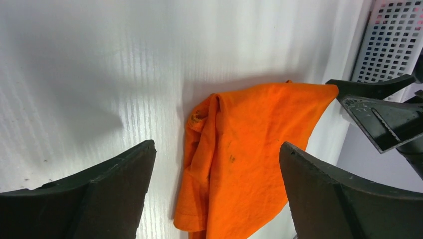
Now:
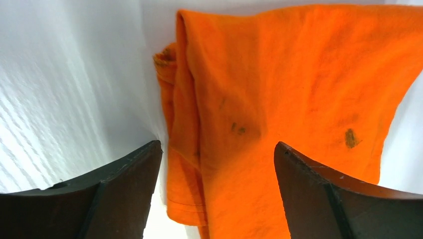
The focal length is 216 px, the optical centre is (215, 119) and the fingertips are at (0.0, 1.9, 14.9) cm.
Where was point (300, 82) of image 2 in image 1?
[263, 127]
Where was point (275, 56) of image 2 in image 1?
[253, 113]
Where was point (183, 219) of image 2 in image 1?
[188, 227]
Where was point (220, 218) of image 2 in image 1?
[215, 222]
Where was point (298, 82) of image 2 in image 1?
[262, 128]
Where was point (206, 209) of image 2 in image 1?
[208, 216]
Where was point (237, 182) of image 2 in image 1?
[226, 195]
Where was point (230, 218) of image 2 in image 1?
[219, 222]
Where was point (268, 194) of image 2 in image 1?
[240, 203]
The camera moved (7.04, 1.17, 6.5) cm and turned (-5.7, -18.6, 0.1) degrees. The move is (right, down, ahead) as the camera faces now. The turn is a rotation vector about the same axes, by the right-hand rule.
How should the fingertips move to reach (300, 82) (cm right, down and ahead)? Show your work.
In image 1: (263, 127)
Lens distortion: small
With the camera's turn undone = (263, 127) rotated by (5.7, 18.6, -0.1) degrees = (346, 105)
Parallax in x = 346 − 300 = 46 px
Pixels from centre = 346 − 215 = 131 px
Depth = (focal length × move right − pixels from centre × move ahead) ÷ parallax = (216 × 7.04 − 131 × 6.5) ÷ 46 = (1520.64 − 851.5) ÷ 46 = 669.14 ÷ 46 = 14.5 cm
Right of the camera = (x − centre x) × depth ÷ focal length = (300 − 215) × 14.5 ÷ 216 = 5.7 cm
Down from the camera = (y − centre y) × depth ÷ focal length = (82 − 119) × 14.5 ÷ 216 = -2.5 cm
From the fingertips = (right, down, depth) − fingertips = (5.7, -2.5, 14.5) − (0.0, 1.9, 14.9) = (5.7, -4.4, -0.4) cm
Would closing now pinch that exact spot? no
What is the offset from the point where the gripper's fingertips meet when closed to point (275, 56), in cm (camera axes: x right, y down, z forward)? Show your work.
In image 1: (253, 113)
Lens distortion: small
With the camera's turn undone = (253, 113) rotated by (5.7, 18.6, -0.1) degrees = (333, 89)
Parallax in x = 333 − 275 = 58 px
Pixels from centre = 333 − 215 = 118 px
Depth = (focal length × move right − pixels from centre × move ahead) ÷ parallax = (216 × 7.04 − 118 × 6.5) ÷ 58 = (1520.64 − 767) ÷ 58 = 753.64 ÷ 58 = 13.0 cm
Right of the camera = (x − centre x) × depth ÷ focal length = (275 − 215) × 13.0 ÷ 216 = 3.6 cm
Down from the camera = (y − centre y) × depth ÷ focal length = (56 − 119) × 13.0 ÷ 216 = -3.8 cm
From the fingertips = (right, down, depth) − fingertips = (3.6, -3.8, 13.0) − (0.0, 1.9, 14.9) = (3.6, -5.7, -1.9) cm
Would closing now pinch that exact spot? no
